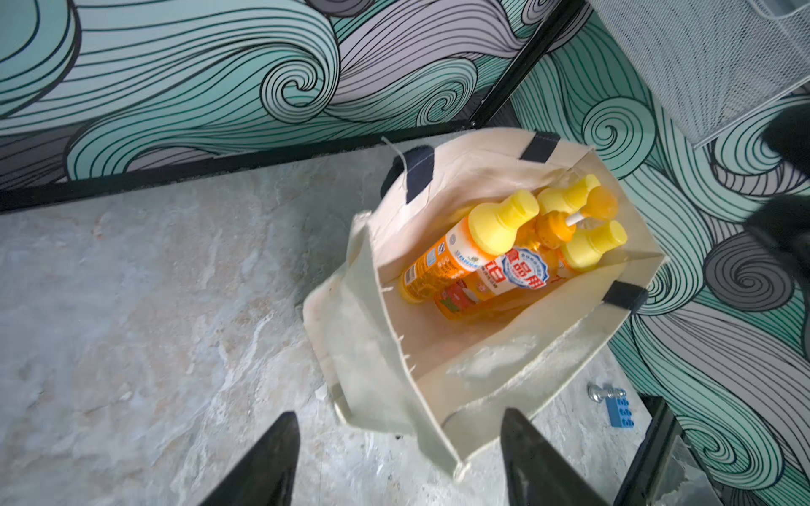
[request] What's the horizontal offset of the yellow cap at (592, 243) from the tool tip in this view? Answer in a sentence.
[reply] To line the gripper up with the yellow cap at (592, 243), it needs to move 22.1 centimetres right.
[request] How far ahead, along the approach direction, is the yellow cap at (592, 243) from the gripper fingers? Answer in a sentence.
[reply] The fingertips would come level with the yellow cap at (592, 243) after a forward move of 23.5 centimetres.
[request] How far across, left or right, is the yellow bottle at (479, 239) from the jaws? Answer in a sentence.
[reply] With respect to the gripper tips, the lateral displacement of the yellow bottle at (479, 239) is 8.2 centimetres right.
[request] Tell me the along-axis distance from the gripper's tips to the yellow bottle at (479, 239). Answer in a sentence.
[reply] In the pointing direction, the distance still to close between the jaws and the yellow bottle at (479, 239) is 20.4 centimetres.
